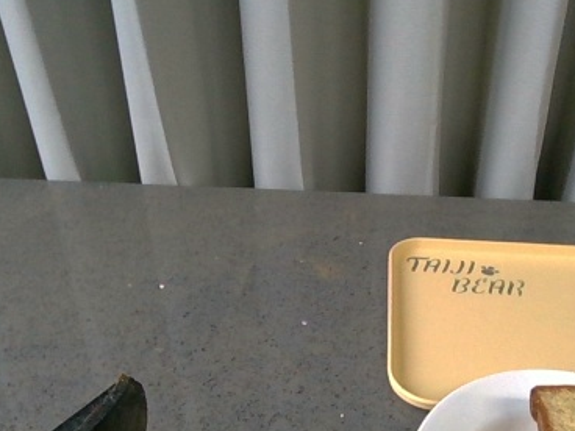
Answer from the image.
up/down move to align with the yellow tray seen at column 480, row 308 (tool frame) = down 22.5 centimetres
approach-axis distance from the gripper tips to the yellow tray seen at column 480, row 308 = 36.5 centimetres
